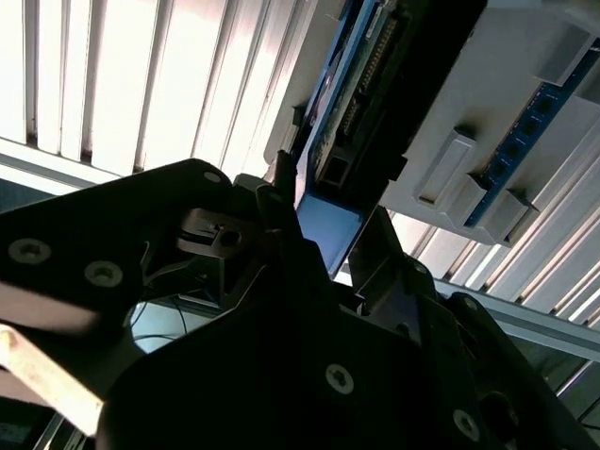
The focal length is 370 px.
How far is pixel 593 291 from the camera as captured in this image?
34.2 cm

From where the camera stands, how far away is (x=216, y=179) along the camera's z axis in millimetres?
107

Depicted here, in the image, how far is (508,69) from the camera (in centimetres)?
23.2

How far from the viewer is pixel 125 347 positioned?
0.220 feet

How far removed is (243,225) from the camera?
0.104m

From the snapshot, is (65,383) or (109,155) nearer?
(65,383)

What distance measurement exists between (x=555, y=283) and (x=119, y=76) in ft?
1.301

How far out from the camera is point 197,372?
0.061m

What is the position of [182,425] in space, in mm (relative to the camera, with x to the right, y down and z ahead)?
(-17, 29, 53)

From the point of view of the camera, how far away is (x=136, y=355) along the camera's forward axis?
2.63 inches

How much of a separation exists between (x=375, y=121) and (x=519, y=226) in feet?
0.709

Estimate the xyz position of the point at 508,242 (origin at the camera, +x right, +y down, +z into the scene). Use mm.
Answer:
(156, 13, 278)

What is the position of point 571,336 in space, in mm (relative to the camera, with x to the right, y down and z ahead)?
(275, 113, 375)

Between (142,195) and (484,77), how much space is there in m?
0.229

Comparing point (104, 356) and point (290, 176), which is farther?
point (290, 176)

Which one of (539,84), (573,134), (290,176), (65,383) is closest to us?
(65,383)

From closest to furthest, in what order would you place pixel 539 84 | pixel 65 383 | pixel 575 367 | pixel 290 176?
pixel 65 383, pixel 290 176, pixel 539 84, pixel 575 367

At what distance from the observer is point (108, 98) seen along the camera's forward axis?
258mm

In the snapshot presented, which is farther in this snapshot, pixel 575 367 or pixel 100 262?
pixel 575 367

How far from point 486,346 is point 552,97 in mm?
200

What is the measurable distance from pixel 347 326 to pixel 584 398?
1.944 m

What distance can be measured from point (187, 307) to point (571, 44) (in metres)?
1.209

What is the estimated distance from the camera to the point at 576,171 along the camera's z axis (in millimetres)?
279
